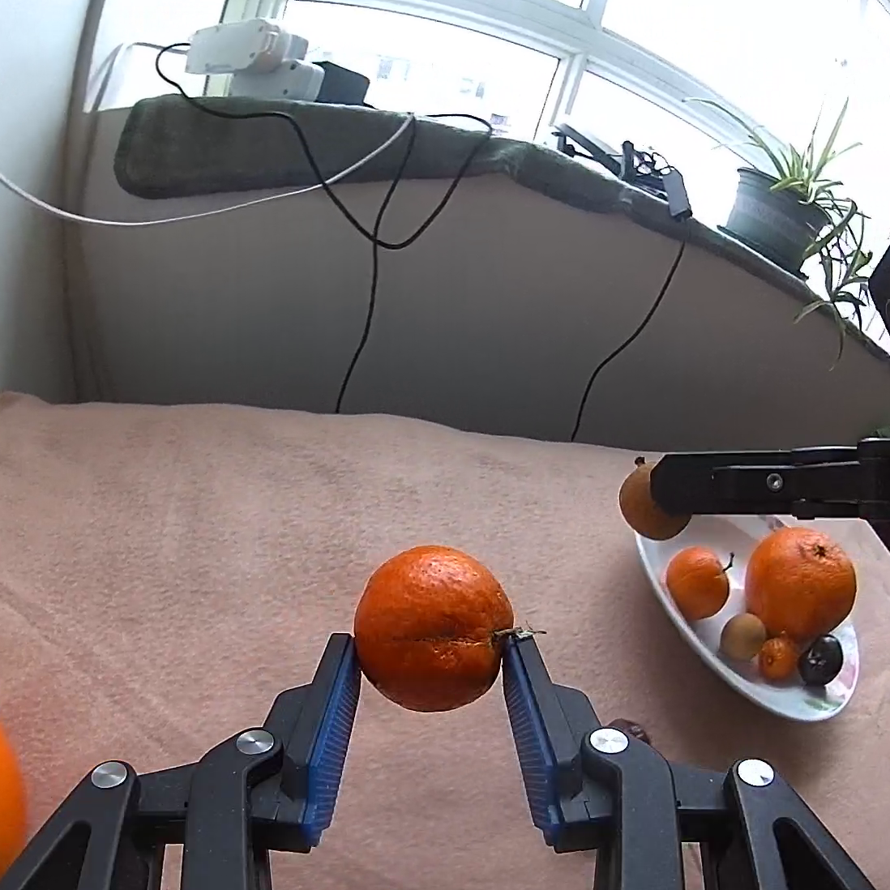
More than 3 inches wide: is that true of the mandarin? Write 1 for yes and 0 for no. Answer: 0
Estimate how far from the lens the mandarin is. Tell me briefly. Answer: Estimated at 4.2 inches.
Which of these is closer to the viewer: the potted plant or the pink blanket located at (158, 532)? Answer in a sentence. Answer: Pretty sure it's the pink blanket.
